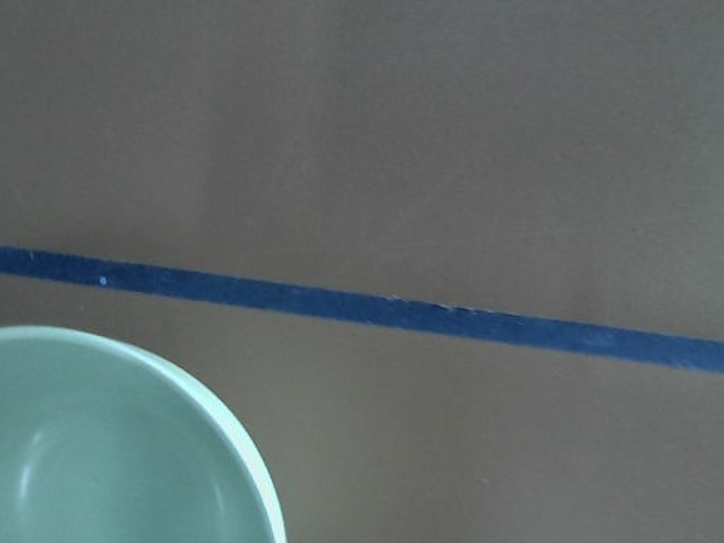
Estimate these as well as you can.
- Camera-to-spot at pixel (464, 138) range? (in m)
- ~0.223 metres
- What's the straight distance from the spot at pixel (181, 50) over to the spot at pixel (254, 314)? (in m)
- ~0.093 metres
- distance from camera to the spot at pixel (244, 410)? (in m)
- ~0.233 metres
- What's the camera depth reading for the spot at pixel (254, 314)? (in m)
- ~0.231 metres
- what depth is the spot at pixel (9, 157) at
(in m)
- ~0.240 metres
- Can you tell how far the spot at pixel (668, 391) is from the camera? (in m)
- ~0.218 metres
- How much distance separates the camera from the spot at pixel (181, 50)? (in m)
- ~0.232 metres
